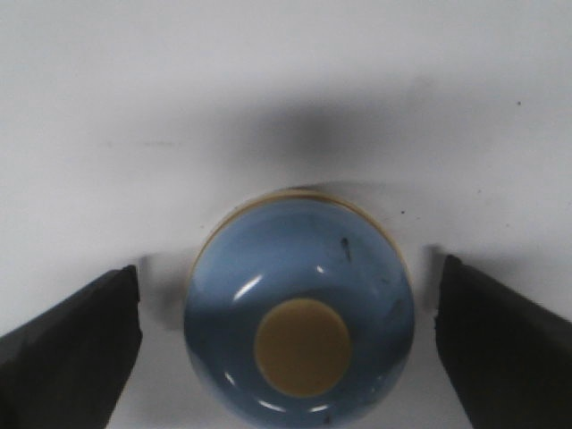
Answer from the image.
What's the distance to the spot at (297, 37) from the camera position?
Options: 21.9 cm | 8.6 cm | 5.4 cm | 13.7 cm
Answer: 13.7 cm
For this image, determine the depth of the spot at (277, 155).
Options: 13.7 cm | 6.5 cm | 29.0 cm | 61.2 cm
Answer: 13.7 cm
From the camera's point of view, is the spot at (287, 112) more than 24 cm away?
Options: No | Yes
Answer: No
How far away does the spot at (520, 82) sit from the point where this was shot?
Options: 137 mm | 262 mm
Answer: 137 mm
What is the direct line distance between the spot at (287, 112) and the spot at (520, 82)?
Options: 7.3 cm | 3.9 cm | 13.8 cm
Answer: 7.3 cm
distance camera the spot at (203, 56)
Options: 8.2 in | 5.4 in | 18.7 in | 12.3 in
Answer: 5.4 in
